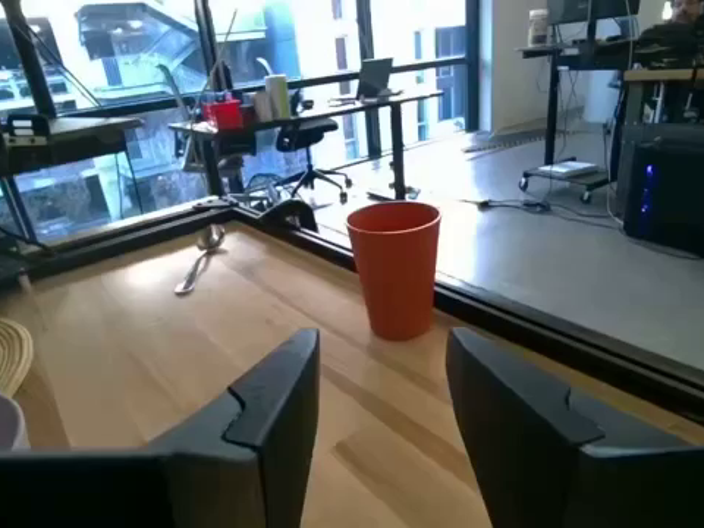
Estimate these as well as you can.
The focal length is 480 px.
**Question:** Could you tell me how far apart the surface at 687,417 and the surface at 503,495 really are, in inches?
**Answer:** 11.9 in

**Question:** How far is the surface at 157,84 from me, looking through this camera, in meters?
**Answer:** 3.457 m

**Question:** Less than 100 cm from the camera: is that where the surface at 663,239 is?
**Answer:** no

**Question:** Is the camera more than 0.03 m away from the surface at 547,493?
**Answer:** yes

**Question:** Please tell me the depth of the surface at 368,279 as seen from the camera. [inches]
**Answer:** 15.6 in

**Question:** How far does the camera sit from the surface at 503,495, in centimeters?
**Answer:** 7.8 cm

